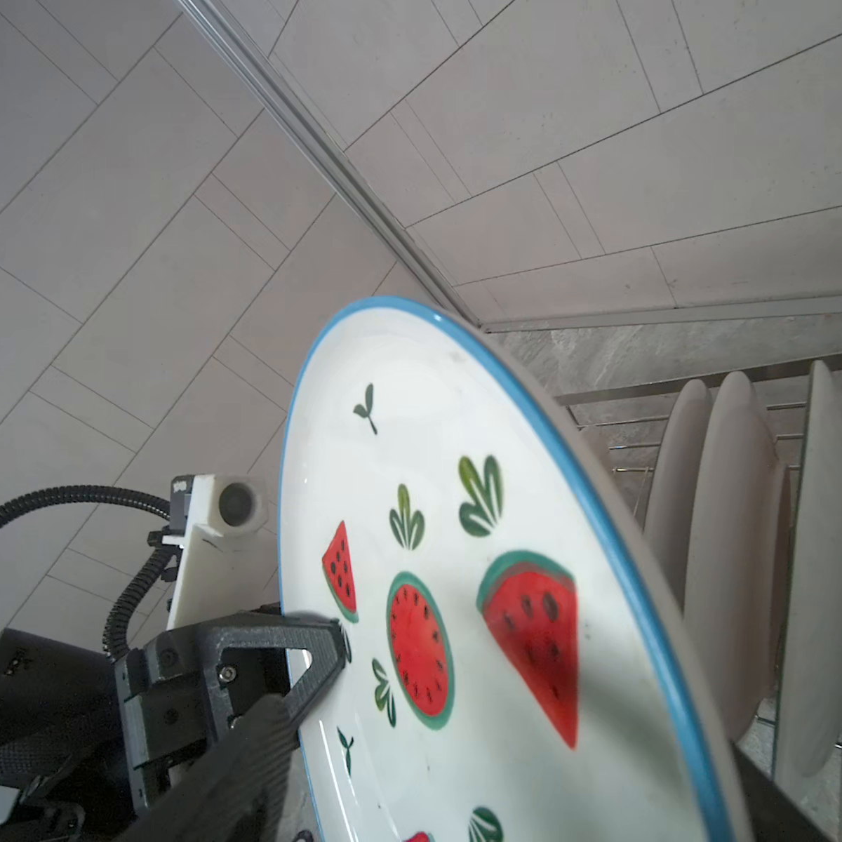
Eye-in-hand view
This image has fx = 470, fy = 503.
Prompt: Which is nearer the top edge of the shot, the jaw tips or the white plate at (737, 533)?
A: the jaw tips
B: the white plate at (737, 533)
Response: B

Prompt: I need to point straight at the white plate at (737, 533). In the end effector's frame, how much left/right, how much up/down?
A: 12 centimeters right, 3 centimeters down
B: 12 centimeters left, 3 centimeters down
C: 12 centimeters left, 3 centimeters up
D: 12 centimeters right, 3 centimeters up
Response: A

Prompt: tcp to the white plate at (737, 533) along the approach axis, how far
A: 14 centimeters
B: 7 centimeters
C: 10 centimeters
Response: C

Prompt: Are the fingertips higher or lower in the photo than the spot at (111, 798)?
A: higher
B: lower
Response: A

